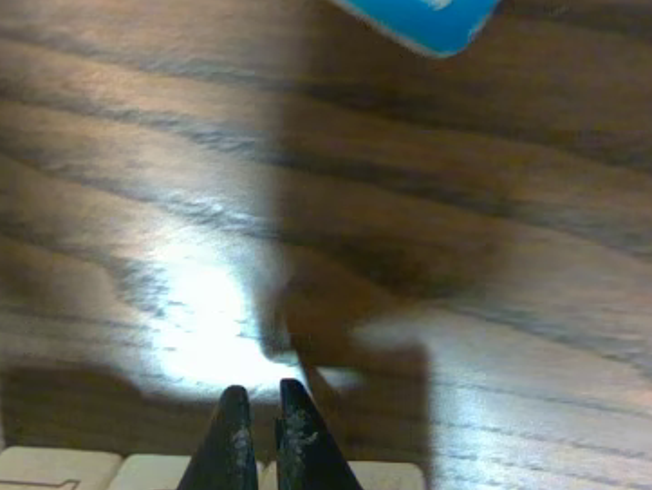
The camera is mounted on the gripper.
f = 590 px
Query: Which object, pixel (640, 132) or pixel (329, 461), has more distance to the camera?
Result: Pixel (640, 132).
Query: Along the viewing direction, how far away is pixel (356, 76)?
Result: About 9.2 cm.
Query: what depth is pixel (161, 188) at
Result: About 10.1 cm.
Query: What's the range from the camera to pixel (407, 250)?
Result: About 10.0 cm.
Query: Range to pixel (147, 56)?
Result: About 9.4 cm.
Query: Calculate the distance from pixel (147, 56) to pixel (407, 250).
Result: About 5.4 cm.
